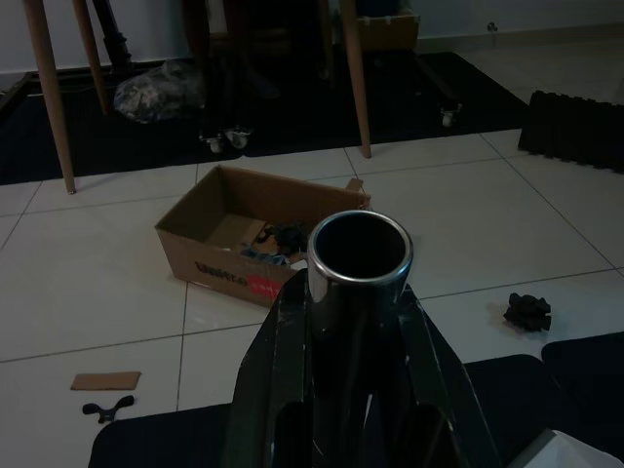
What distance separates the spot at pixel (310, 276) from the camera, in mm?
72 millimeters
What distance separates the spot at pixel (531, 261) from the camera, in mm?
1025 millimeters
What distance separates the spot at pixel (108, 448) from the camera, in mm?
727 millimeters
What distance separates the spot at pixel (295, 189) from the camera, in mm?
1030 millimeters
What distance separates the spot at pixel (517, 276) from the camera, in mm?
991 millimeters
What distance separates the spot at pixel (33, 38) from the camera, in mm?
1061 millimeters
